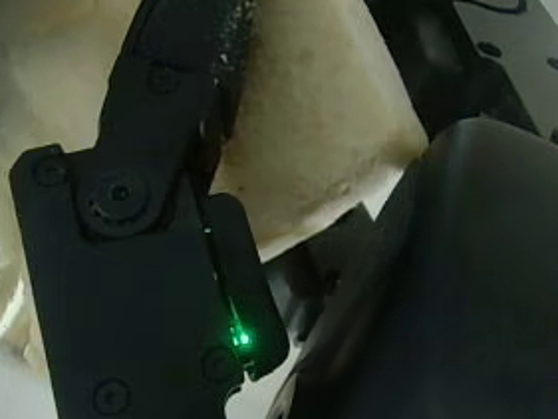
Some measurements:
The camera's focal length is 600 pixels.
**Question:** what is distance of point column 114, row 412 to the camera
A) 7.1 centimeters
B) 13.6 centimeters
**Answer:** A

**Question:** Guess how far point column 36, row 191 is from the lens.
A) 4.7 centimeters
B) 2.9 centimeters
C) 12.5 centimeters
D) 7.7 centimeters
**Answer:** D

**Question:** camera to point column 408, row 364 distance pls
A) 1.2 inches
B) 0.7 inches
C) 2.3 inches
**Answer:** C

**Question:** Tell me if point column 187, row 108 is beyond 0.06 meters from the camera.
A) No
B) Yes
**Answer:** B

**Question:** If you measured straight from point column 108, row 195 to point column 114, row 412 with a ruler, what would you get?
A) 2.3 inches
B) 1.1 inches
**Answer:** B

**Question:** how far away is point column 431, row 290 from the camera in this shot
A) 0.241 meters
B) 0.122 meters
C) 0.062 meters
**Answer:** C

